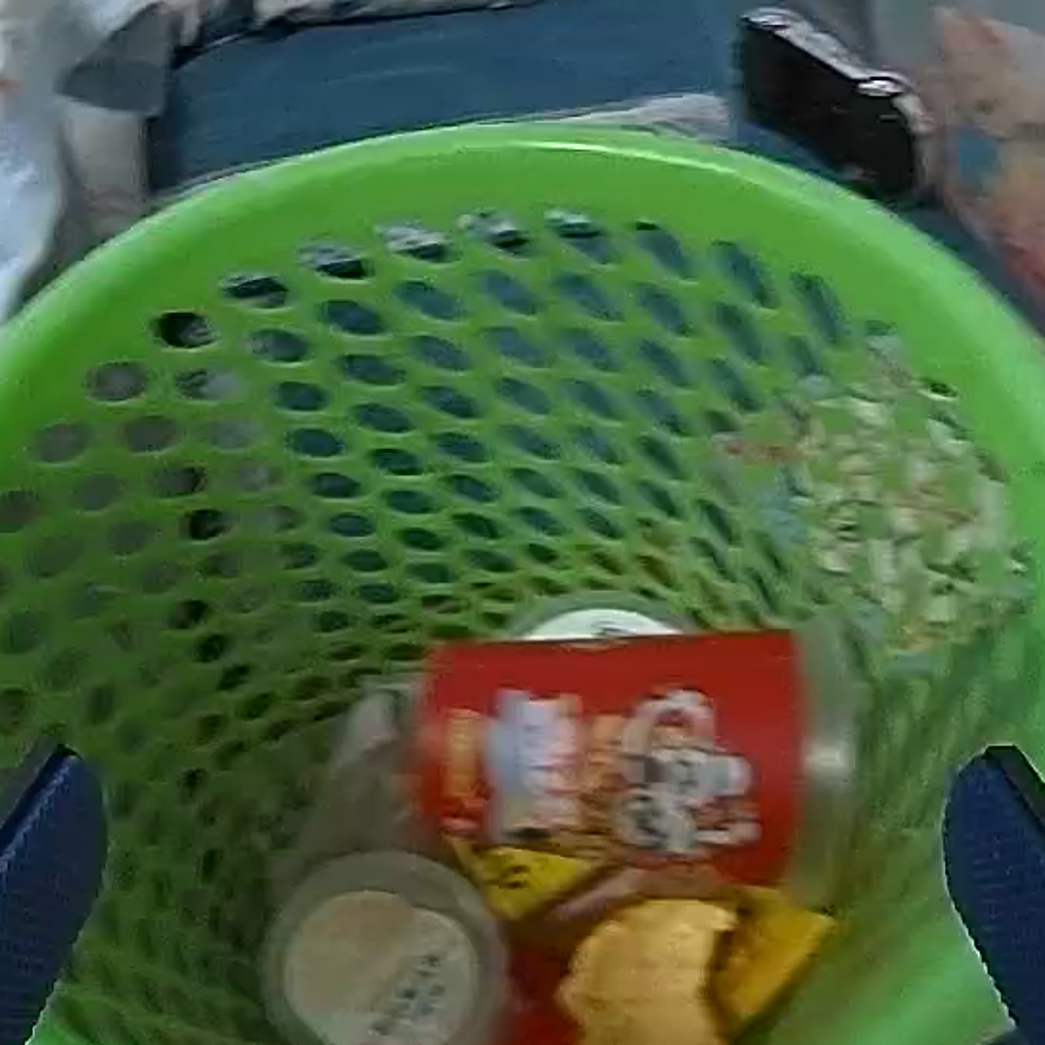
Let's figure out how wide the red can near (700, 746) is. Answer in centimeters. Best guess: 6.4 cm.
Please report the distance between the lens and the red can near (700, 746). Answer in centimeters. Approximately 30.5 cm.
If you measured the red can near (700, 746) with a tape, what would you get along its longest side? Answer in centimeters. Probably 11.8 cm.
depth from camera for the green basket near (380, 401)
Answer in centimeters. Estimated at 36.2 cm.
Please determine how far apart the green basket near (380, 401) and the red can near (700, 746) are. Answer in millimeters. Approximately 142 mm.
